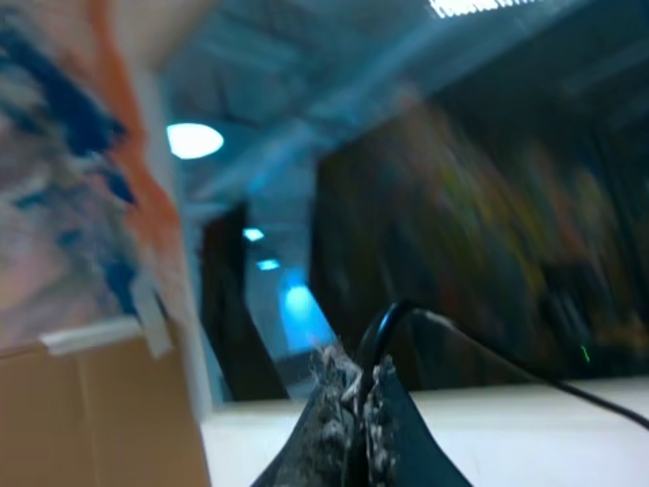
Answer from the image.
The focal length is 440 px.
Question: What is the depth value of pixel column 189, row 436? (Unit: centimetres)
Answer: 88.0 cm

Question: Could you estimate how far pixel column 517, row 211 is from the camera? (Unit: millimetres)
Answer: 610 mm

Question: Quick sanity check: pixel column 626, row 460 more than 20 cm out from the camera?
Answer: yes

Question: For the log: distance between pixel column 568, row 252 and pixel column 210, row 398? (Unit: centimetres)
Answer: 72.2 cm

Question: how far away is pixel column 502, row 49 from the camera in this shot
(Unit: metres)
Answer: 0.628 m

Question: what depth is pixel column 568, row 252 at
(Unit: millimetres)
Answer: 563 mm

